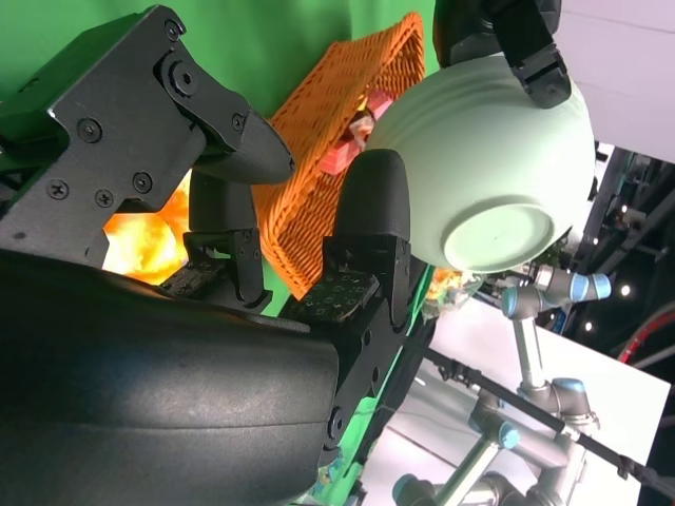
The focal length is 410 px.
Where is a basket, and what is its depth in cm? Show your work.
Position in the image: (385, 60)
Opposite edges: (265, 255), (382, 31)
Apparent size = sqrt((382 - 265)^2 + (255 - 31)^2) = 253 px
Actual size: about 24.1 cm
Depth = focal length * actual size / apparent size = 410 * 24.1 / 253 = 39.1 cm
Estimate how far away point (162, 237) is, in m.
0.240
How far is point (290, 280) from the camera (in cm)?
41.2
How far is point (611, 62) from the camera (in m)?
2.158
